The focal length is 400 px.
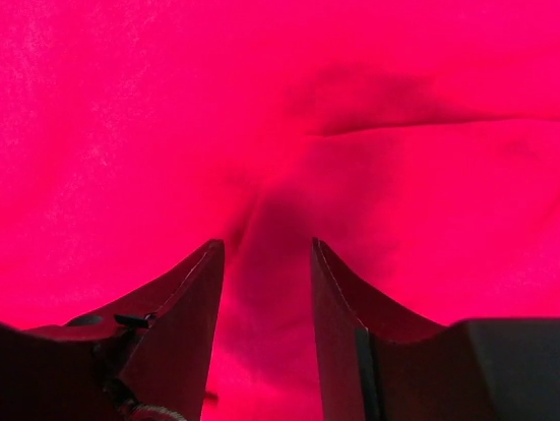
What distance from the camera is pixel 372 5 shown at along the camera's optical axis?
0.412ft

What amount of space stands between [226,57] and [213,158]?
37mm

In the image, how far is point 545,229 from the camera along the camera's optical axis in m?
0.14

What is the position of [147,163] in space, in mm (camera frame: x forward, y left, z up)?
(161, 54, 19)

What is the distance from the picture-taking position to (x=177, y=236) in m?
0.17

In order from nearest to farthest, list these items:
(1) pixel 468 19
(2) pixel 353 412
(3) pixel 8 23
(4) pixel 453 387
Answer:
(4) pixel 453 387
(2) pixel 353 412
(1) pixel 468 19
(3) pixel 8 23

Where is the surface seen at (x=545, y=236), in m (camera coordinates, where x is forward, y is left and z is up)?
(0.141, -0.096, -0.009)

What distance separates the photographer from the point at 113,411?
0.06 meters

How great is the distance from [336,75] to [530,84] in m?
0.06

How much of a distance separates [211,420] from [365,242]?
0.408 ft

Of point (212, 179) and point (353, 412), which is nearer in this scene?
point (353, 412)

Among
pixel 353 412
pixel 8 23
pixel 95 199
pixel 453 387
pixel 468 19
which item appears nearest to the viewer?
pixel 453 387

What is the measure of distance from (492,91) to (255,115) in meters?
0.08

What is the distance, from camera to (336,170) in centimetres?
14.6

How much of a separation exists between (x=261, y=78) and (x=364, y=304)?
0.09 meters

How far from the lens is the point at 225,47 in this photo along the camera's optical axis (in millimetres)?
140

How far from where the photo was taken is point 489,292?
0.15m

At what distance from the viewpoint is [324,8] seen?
12.8 centimetres

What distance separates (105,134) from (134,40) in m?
0.04

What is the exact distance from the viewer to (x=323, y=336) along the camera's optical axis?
103mm

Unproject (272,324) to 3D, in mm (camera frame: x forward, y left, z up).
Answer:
(176, 3, -50)

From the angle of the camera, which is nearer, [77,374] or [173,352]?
[77,374]

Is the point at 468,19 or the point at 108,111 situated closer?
the point at 468,19
